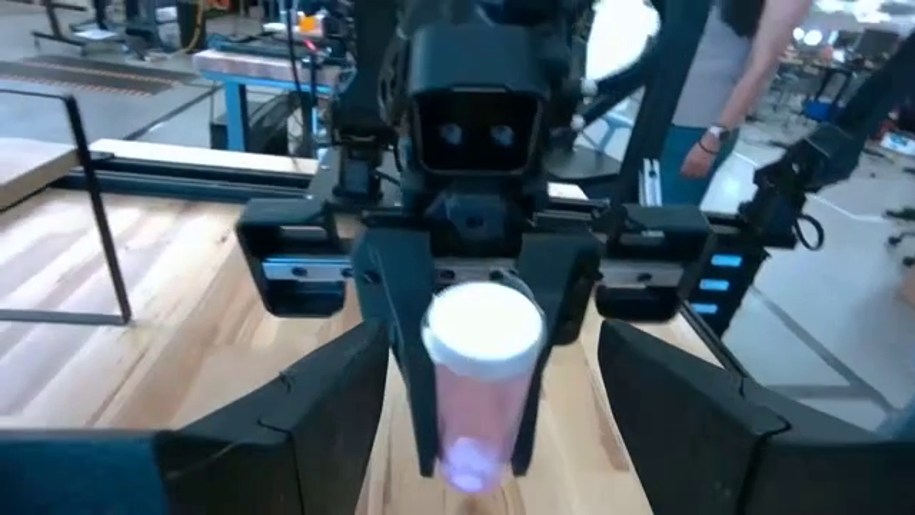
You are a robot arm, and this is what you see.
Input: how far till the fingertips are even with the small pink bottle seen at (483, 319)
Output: Around 0.5 cm.
